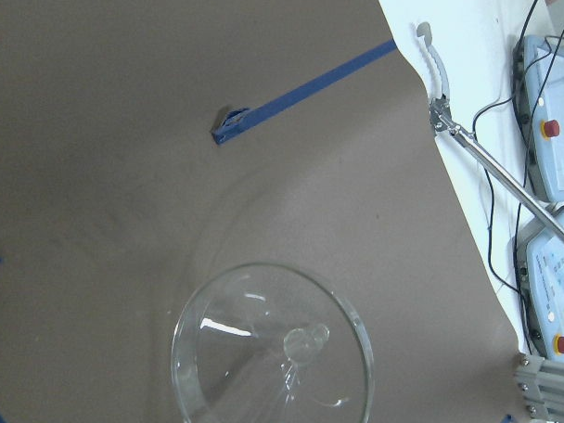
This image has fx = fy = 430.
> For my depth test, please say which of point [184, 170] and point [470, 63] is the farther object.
point [470, 63]
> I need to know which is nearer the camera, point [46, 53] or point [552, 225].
point [46, 53]
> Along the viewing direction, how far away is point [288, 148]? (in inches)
~12.6 in
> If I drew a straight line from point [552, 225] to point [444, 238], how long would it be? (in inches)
~15.4 in
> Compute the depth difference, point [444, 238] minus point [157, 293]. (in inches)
~6.7 in
